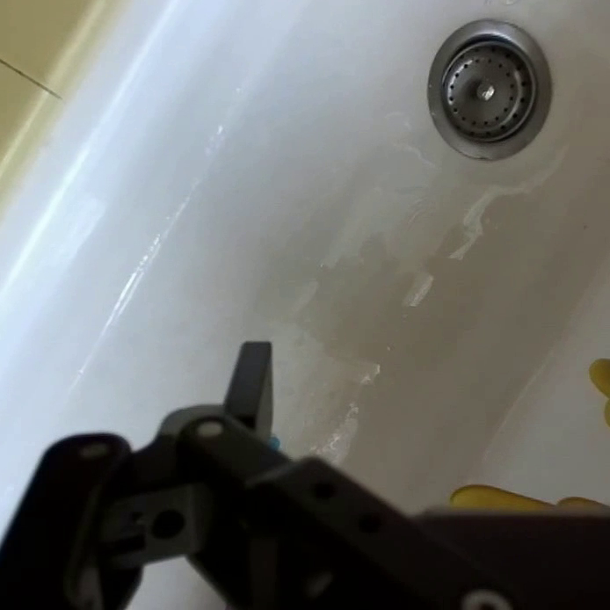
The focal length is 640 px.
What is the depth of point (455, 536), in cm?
9.1
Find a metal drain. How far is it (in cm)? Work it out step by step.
Pixel: (490, 75)
Endpoints: (489, 20), (489, 159)
Size in the image = 159 - 20 = 139 px
True size ~ 11.2 cm
Depth = focal length * true size / size in the image = 640 * 11.2 / 139 = 51.6 cm
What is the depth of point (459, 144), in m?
0.54
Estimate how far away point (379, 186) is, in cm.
52.9
